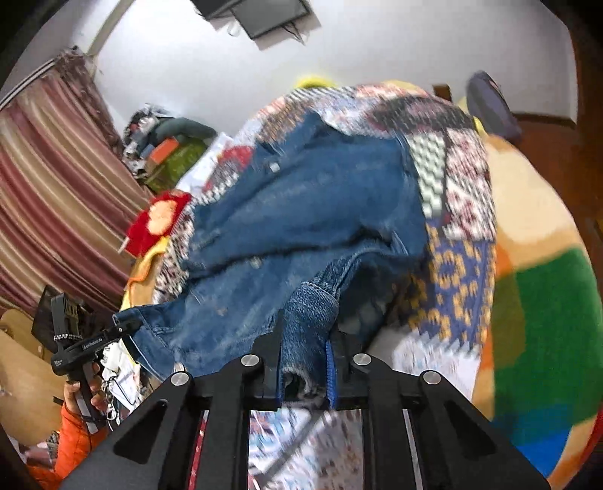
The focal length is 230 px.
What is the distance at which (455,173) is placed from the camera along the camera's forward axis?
0.864 ft

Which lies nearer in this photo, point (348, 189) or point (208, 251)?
point (348, 189)

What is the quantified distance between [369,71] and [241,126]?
1.03m

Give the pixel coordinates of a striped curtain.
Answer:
(49, 211)

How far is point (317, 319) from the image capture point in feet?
0.34

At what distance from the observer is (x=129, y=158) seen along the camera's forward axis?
1496 mm

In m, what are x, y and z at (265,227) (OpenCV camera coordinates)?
(-0.061, -0.043, 0.364)

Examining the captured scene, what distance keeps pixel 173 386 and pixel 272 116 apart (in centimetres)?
82.1

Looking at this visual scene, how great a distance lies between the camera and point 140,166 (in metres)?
1.37

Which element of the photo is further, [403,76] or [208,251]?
[403,76]

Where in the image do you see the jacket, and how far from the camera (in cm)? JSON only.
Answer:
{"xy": [302, 211], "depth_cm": 33.4}

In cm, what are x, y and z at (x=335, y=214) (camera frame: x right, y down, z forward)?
(4.3, -5.3, 30.1)

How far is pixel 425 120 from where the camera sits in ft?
1.20

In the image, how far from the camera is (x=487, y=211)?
21.1 centimetres

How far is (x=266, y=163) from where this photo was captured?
45.4 cm

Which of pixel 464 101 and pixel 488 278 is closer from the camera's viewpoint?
pixel 488 278

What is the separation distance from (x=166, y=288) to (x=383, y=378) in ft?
1.79

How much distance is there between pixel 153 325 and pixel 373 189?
1.262ft

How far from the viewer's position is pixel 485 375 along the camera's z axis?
0.12 m
